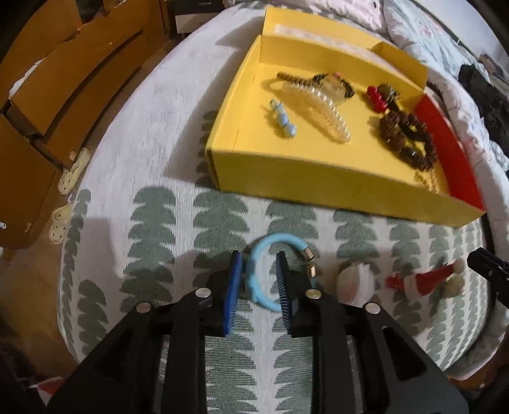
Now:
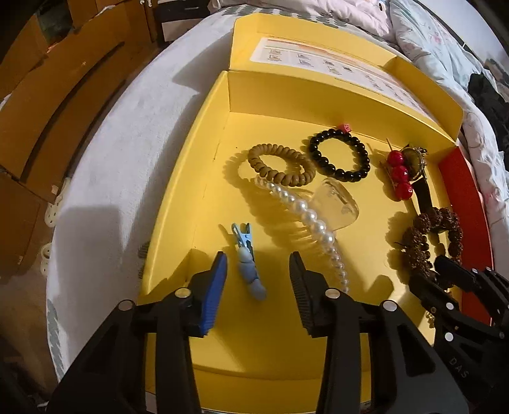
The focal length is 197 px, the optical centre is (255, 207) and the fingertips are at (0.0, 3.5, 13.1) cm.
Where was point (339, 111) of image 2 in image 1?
[333, 66]
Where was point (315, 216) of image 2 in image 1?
[324, 96]
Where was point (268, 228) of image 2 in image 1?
[292, 108]
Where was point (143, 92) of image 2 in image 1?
[192, 49]
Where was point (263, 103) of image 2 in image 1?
[282, 58]
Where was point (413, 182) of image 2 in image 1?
[387, 104]
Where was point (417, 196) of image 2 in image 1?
[390, 110]
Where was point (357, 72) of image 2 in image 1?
[347, 46]
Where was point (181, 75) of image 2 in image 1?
[222, 41]
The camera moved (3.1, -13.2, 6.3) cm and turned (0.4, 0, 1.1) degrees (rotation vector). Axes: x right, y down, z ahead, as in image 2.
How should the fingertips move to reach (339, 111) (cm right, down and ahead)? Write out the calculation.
In image 1: (333, 66)
Lens distortion: too large to triangulate
Estimated depth ≈ 18.1 cm
Right of the camera ≈ 9.0 cm
Down from the camera ≈ -10.3 cm
From the fingertips = (right, down, depth) - fingertips = (9.0, -10.3, 18.1) - (0.0, 3.5, 13.1) = (9.0, -13.8, 5.0) cm
Between the fingers? no
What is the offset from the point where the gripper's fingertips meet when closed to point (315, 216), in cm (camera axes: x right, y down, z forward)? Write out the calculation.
In image 1: (324, 96)
Lens distortion: too large to triangulate
Estimated depth ≈ 12.3 cm
Right of the camera ≈ 3.9 cm
Down from the camera ≈ 0.5 cm
From the fingertips = (right, down, depth) - fingertips = (3.9, 0.5, 12.3) - (0.0, 3.5, 13.1) = (3.9, -3.0, -0.8) cm
Between the fingers? no
